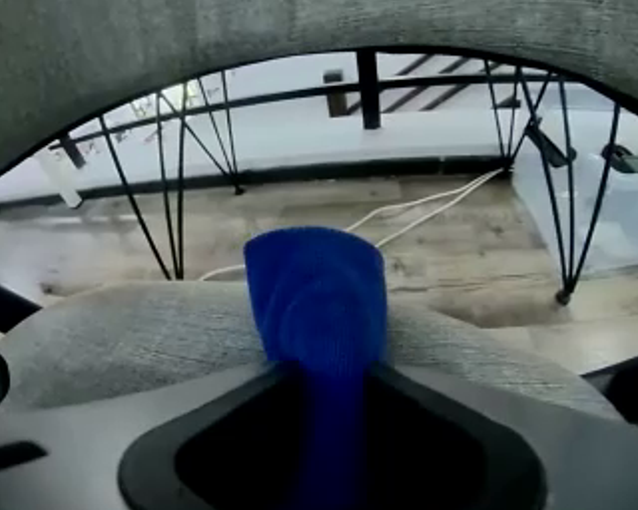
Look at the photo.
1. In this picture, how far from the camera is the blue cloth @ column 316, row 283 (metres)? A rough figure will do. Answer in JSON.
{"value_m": 0.12}
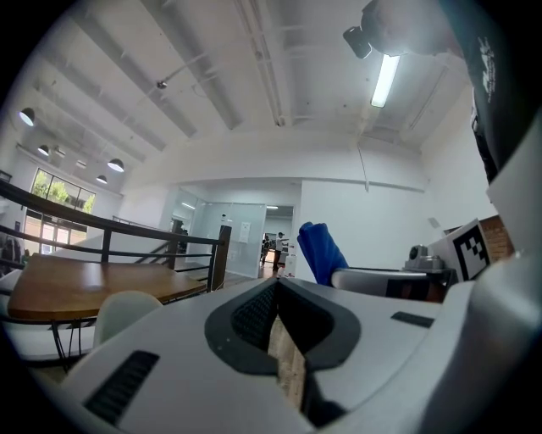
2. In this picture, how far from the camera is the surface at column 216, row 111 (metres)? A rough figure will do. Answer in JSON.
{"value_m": 2.03}
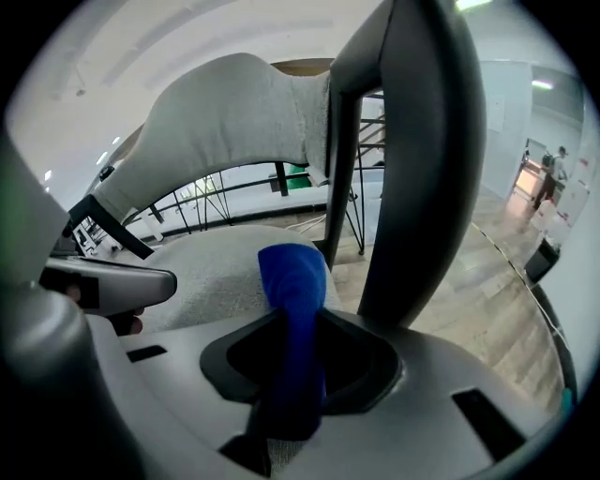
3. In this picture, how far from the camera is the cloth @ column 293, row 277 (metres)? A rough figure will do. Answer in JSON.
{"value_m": 0.11}
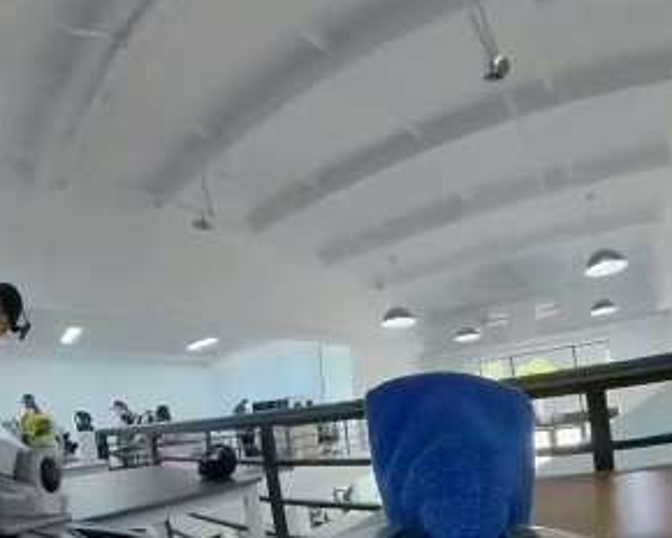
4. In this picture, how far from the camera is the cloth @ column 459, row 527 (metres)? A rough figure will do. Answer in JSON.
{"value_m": 0.08}
